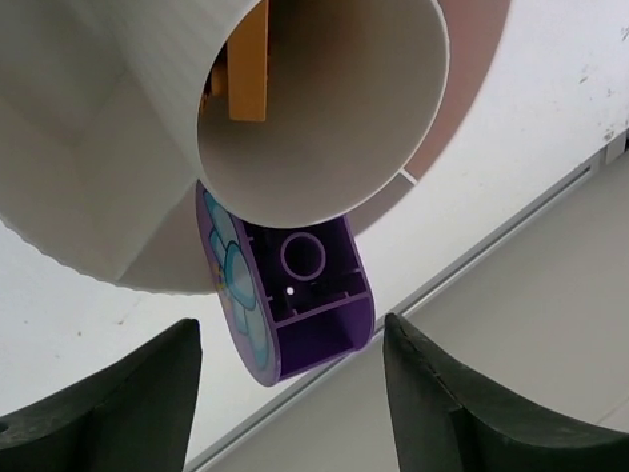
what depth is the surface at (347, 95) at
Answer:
14.7 cm
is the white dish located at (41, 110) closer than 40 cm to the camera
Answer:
yes
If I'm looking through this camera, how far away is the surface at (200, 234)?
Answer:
16.2 cm
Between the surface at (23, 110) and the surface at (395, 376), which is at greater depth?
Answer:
the surface at (23, 110)
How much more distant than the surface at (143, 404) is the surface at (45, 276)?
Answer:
15.0 cm
